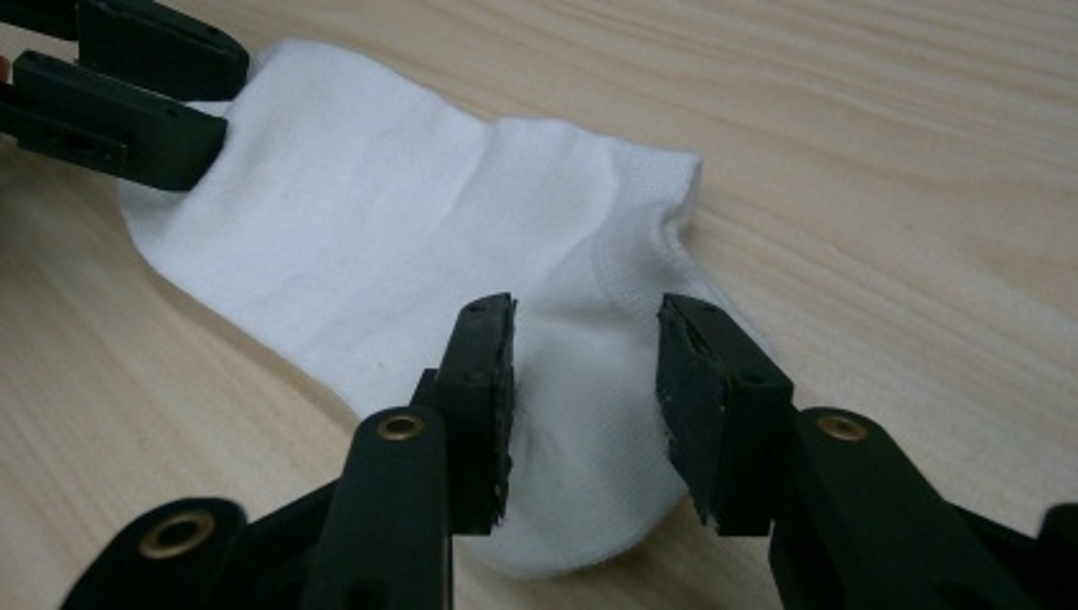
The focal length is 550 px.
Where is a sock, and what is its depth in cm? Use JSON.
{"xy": [380, 209], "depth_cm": 13.8}
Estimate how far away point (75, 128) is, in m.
0.128
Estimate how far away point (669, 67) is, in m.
0.159
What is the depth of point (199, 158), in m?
0.145
